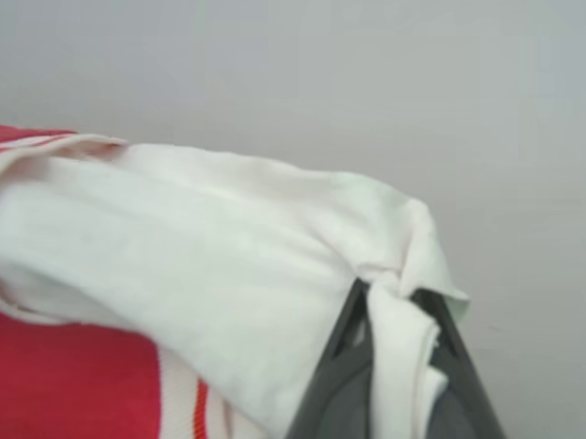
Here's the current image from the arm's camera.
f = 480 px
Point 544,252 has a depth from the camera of 0.386 metres.
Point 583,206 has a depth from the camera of 0.359 metres.
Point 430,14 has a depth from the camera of 0.325 metres.
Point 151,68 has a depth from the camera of 0.390 metres.
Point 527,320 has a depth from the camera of 0.423 metres.
